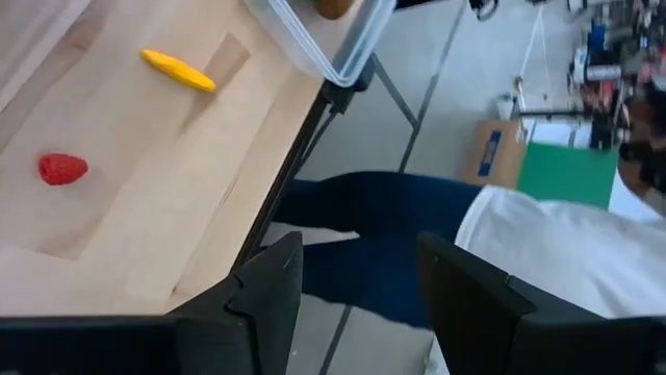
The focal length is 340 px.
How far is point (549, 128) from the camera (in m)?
3.745
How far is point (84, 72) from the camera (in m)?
0.253
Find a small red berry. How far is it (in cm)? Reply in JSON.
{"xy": [63, 168], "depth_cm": 24.0}
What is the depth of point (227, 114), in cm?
34.6
